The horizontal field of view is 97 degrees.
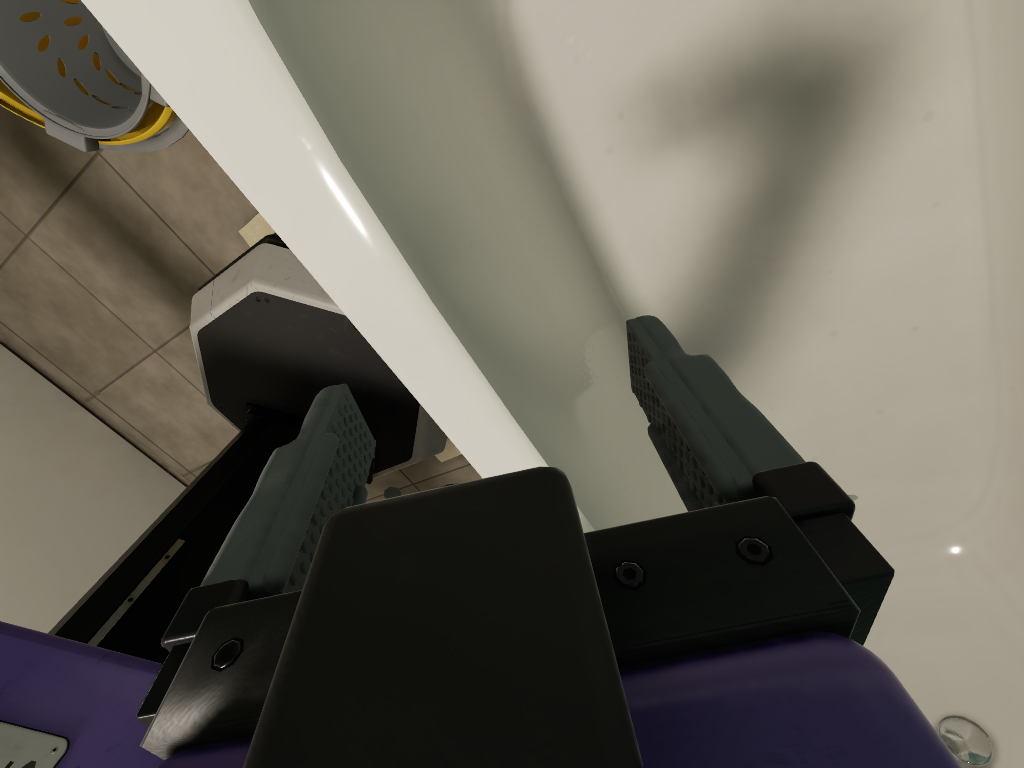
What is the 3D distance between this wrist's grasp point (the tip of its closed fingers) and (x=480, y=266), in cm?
28.6

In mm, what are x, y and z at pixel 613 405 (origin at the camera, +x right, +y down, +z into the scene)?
(146, 31, 650)

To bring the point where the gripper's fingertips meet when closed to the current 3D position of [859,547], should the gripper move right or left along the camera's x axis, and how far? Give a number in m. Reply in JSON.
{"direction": "right", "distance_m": 0.061}

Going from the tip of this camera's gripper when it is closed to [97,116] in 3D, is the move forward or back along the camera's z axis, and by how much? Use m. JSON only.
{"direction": "forward", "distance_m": 0.415}

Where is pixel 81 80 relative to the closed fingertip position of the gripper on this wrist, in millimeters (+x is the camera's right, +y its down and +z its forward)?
(-551, -394, 428)

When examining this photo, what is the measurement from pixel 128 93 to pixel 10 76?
0.11 metres

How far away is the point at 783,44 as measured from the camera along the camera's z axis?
0.54 meters

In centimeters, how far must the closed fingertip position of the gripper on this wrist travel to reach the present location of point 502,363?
24.0

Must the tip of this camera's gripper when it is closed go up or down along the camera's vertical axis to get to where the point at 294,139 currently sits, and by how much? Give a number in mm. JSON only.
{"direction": "up", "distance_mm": 151}

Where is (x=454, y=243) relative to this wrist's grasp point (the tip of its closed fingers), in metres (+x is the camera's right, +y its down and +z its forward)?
(-0.043, -0.121, 0.230)

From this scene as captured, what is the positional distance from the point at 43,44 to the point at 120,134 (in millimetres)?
289

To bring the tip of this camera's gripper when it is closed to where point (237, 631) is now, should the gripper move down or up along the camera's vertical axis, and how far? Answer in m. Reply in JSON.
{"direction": "down", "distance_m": 0.038}

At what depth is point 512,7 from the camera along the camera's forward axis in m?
0.55

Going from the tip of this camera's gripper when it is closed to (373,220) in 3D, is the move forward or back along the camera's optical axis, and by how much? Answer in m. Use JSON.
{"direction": "forward", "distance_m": 0.146}

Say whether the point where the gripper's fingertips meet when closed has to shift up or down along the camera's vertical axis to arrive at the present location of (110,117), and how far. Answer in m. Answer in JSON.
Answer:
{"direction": "up", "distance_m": 0.339}

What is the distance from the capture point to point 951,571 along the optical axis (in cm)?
91.4

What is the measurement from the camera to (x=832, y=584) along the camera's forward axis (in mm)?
58

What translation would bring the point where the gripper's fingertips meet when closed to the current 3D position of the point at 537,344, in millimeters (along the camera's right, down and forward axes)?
(34, -43, 325)

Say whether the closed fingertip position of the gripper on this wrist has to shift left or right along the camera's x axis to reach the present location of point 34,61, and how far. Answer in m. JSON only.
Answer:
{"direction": "left", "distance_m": 0.578}

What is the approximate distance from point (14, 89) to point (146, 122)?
0.433 ft
